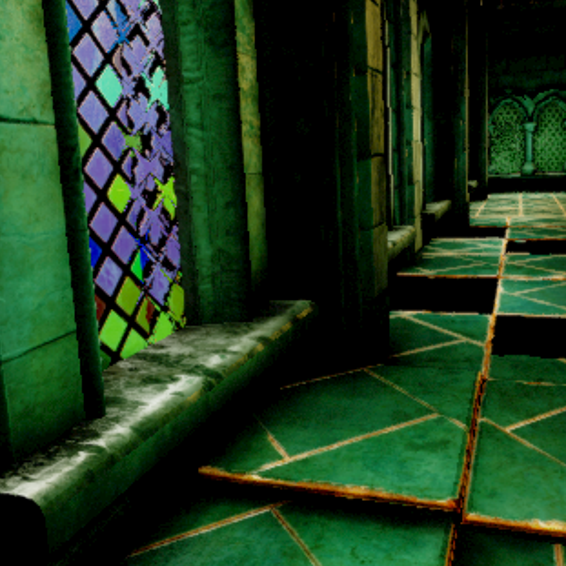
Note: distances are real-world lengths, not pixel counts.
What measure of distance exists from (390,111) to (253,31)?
98.7 inches

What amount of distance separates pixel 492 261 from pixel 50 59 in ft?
15.3

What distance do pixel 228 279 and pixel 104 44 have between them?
42.3 feet

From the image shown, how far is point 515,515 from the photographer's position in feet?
5.48

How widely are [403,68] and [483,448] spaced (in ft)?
12.3

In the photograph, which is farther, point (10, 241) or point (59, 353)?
point (59, 353)

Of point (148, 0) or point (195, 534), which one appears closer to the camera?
point (195, 534)

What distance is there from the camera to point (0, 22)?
1.20 m

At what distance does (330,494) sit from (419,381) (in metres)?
0.90

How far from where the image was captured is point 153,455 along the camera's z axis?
1445mm

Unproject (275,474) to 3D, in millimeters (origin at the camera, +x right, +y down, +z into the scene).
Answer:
(-9, 605, 1944)

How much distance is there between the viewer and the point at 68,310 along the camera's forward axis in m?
1.41

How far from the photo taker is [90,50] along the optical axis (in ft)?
43.4

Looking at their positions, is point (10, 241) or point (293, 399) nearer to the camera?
point (10, 241)

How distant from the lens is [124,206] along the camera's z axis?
548 inches

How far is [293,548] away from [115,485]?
0.58m

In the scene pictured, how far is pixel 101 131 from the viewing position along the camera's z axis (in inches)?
534

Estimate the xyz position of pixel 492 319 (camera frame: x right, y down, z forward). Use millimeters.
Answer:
(1316, 219, 3522)

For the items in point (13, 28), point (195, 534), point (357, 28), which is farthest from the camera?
point (357, 28)

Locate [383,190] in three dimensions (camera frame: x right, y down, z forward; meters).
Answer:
(0.51, -0.47, 2.85)

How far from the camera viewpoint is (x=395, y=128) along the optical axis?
4.80m

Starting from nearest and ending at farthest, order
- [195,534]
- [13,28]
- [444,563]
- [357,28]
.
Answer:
[13,28]
[444,563]
[195,534]
[357,28]

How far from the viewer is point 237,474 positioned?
1977mm
